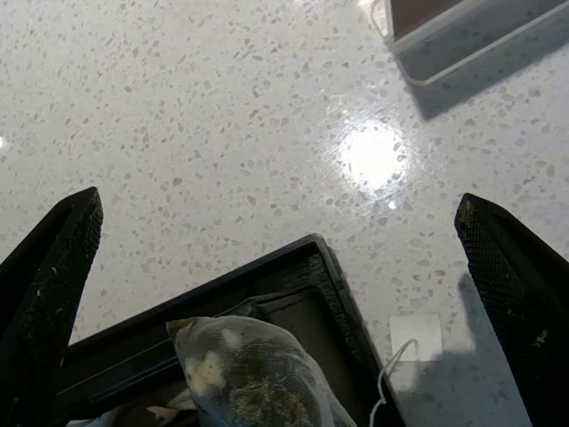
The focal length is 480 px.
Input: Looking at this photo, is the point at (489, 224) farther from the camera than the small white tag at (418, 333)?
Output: No
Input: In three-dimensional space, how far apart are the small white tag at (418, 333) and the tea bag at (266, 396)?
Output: About 0.118 m
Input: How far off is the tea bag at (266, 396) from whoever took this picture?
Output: About 0.105 m
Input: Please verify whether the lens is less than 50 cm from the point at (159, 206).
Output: Yes
